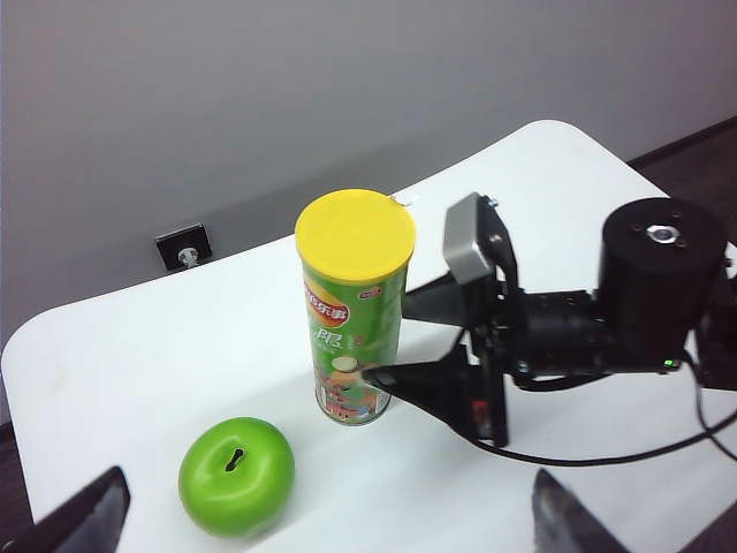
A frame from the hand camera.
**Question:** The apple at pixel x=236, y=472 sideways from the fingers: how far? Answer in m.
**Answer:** 0.088m to the left

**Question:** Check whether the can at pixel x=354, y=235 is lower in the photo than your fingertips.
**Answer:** no

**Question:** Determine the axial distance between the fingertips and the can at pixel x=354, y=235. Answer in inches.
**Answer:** ~8.3in

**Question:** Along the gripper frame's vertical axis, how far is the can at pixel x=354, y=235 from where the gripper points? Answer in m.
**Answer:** 0.046m down

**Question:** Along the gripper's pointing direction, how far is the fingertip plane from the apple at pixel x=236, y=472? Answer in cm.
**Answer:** ~18.0cm

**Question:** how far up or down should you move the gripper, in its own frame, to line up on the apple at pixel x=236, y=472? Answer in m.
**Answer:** 0.206m down

